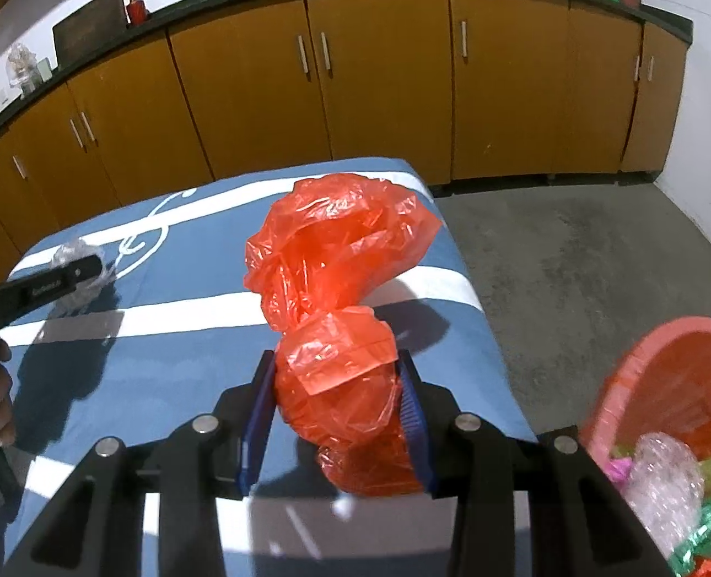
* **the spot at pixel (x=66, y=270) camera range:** 15.7 cm
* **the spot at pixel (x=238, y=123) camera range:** 83.8 cm
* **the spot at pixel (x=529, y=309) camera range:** 77.7 cm
